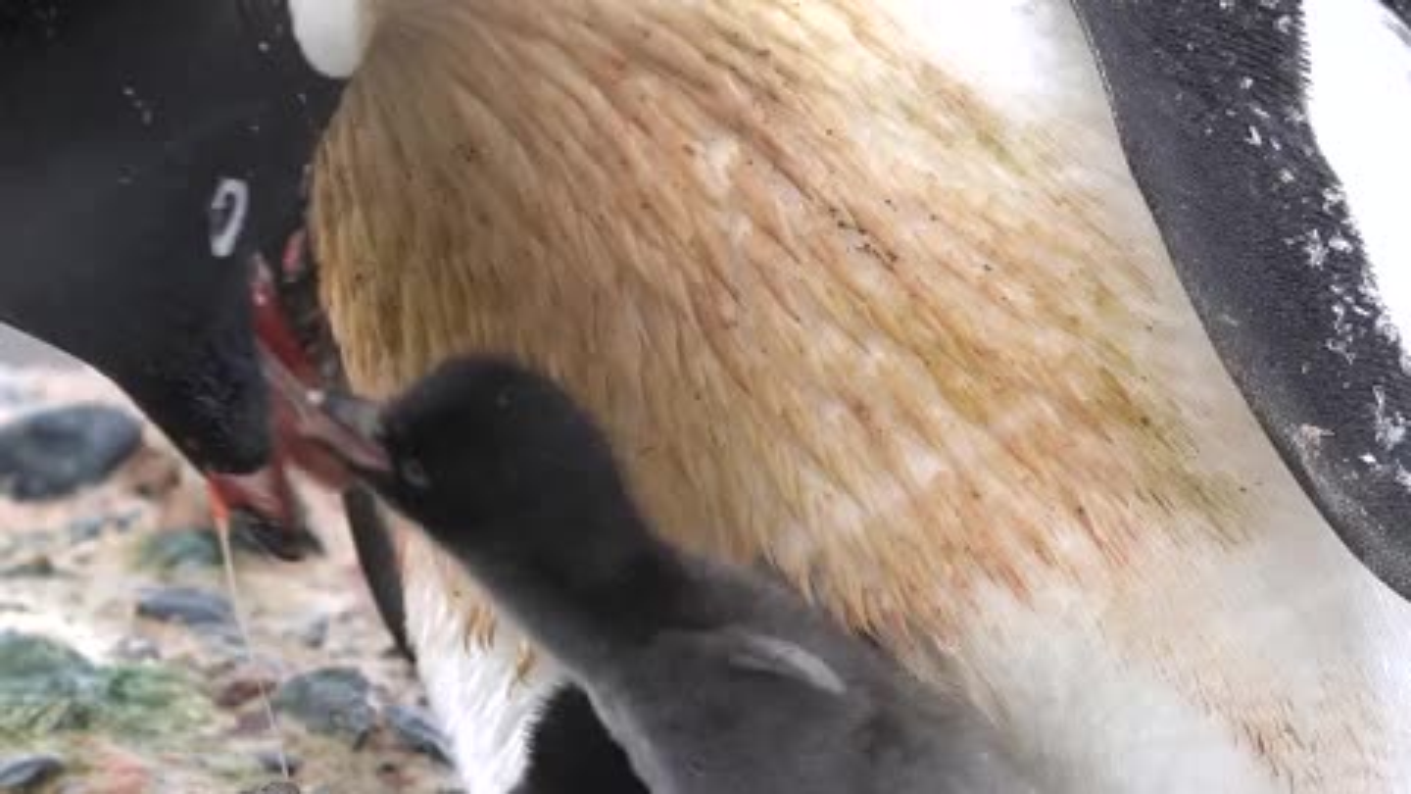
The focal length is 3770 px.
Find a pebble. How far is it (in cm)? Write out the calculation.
Pixel: (330, 704)
Edges: (280, 689), (371, 716)
Size in the image = √((371 − 280)² + (716 − 689)²) = 95 px
Physical size ≈ 4.0 cm
Distance from the camera = focal length × physical size ÷ size in the image = 3770 × 4.0 ÷ 95 = 158.7 cm
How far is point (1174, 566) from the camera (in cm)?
142.7
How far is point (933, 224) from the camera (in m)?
1.377
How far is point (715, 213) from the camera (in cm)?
136.6
